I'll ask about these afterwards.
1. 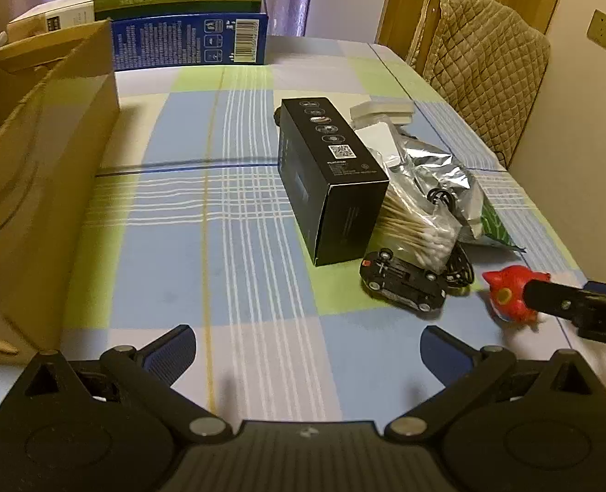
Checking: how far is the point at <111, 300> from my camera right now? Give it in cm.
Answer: 22
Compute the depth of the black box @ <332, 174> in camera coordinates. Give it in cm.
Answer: 21
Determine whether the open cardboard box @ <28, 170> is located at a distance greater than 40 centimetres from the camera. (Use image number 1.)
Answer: no
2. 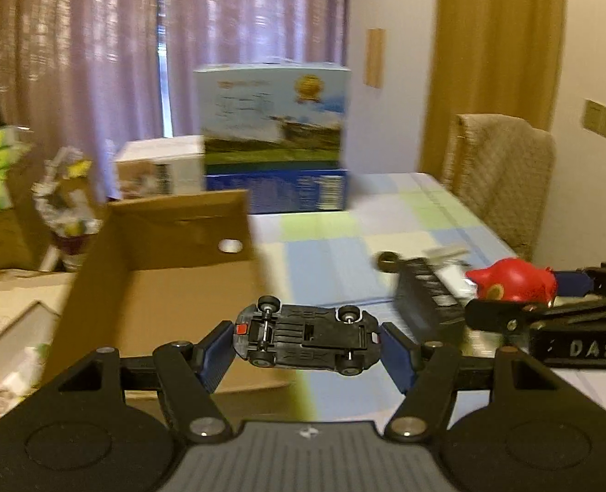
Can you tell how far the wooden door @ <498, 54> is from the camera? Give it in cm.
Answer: 74
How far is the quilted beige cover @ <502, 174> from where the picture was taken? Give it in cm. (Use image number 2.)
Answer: 89
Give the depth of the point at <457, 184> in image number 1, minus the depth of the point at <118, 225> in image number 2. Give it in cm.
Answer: -17
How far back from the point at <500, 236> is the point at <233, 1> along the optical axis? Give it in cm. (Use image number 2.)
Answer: 25
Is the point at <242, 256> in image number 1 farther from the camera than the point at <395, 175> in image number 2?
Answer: no
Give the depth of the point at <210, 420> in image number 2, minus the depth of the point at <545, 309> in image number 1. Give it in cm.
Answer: -10
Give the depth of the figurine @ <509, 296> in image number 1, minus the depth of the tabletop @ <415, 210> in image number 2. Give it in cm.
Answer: -51
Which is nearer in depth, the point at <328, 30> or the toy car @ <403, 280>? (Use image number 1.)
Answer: toy car @ <403, 280>
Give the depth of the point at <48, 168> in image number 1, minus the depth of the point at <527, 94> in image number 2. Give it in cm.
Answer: -63
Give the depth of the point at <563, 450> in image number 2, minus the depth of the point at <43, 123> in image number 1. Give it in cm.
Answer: -13
